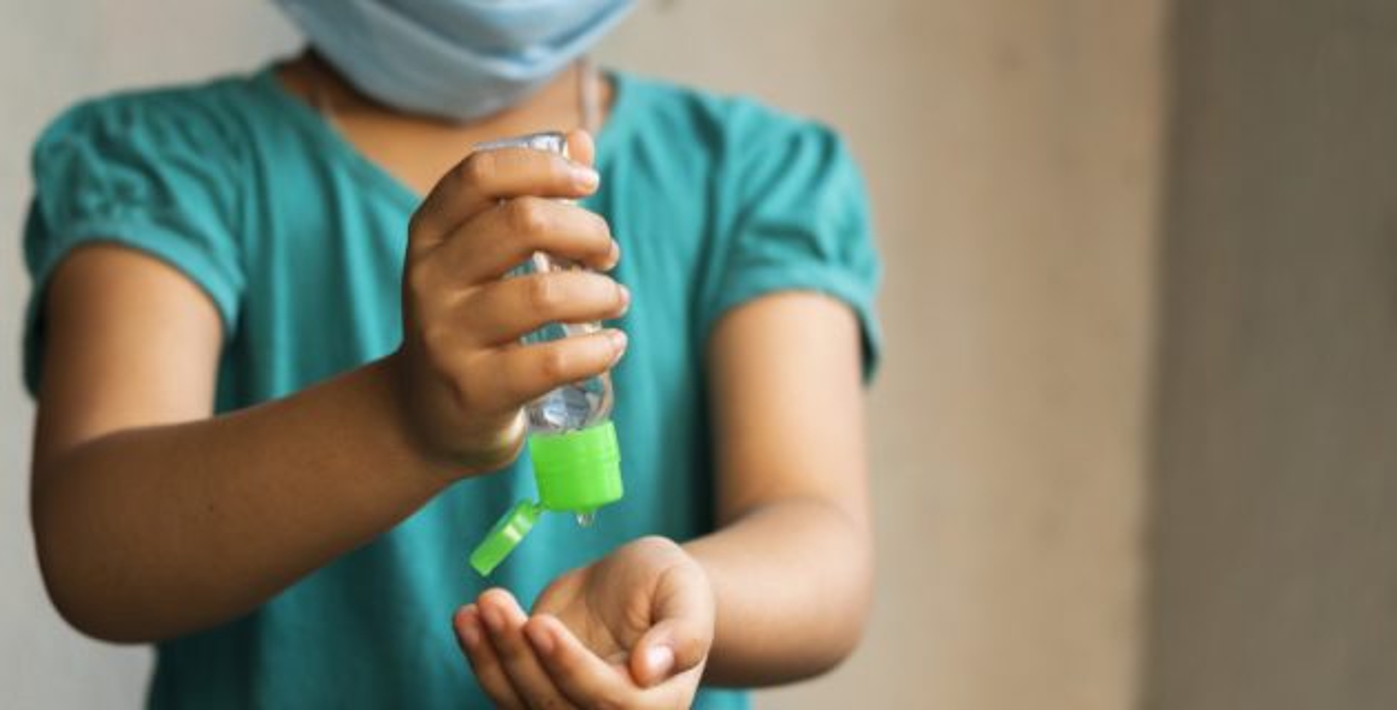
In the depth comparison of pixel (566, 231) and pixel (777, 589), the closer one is pixel (566, 231).
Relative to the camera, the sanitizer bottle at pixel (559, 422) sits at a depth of 840mm.
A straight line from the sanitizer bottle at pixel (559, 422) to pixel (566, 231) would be 77mm long.
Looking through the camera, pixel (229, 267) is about 1033mm away.
